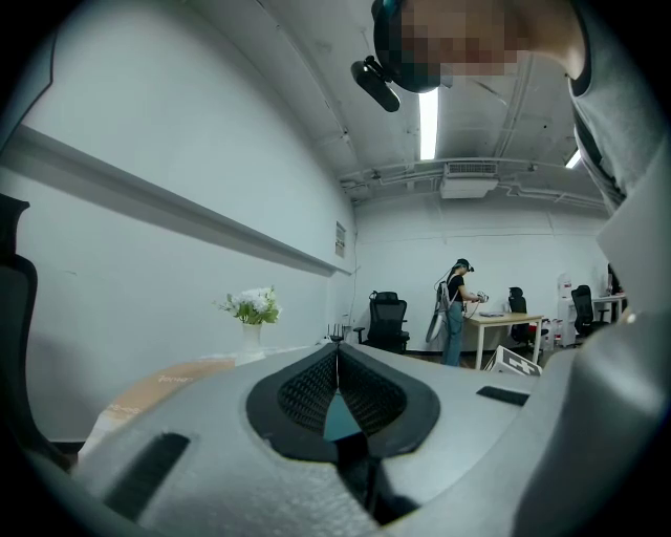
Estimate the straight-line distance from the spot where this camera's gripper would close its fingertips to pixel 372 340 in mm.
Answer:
2130

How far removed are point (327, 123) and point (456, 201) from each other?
2686 millimetres

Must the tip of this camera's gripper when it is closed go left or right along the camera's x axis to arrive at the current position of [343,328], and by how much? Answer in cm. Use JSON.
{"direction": "right", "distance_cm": 13.4}

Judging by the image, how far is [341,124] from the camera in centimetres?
150.7

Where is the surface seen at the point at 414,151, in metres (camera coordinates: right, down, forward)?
(1.223, -1.747, 1.945)

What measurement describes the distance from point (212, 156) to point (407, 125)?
7.283ft

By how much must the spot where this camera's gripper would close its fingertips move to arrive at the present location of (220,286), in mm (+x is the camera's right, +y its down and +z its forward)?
(-801, 94, 846)

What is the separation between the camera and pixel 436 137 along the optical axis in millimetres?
1339

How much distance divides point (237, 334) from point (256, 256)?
646mm

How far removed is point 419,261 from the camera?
2.67 metres

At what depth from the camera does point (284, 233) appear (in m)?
1.37

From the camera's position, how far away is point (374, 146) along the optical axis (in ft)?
6.80

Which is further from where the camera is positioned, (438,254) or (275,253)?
(438,254)

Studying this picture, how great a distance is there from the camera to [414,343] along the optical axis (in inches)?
96.96

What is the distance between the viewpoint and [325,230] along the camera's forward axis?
2.10 m

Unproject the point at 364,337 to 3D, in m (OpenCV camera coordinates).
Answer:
(0.548, 1.315, 2.720)

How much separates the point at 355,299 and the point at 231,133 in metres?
2.96

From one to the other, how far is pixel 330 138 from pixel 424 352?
11.861 ft

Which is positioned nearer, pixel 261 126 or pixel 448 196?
pixel 261 126

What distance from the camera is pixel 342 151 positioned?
2.06 m

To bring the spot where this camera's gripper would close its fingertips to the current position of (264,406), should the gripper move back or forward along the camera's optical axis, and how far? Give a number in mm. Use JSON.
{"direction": "back", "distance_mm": 59}

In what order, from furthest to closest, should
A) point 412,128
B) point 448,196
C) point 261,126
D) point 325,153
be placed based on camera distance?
point 448,196
point 325,153
point 412,128
point 261,126

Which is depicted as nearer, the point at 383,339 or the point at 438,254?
the point at 383,339

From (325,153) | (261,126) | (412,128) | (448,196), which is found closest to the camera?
(261,126)

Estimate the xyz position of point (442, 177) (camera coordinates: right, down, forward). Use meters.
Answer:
(1.858, -1.510, 2.182)

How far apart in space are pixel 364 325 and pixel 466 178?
3.13 metres

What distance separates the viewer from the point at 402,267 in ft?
9.13
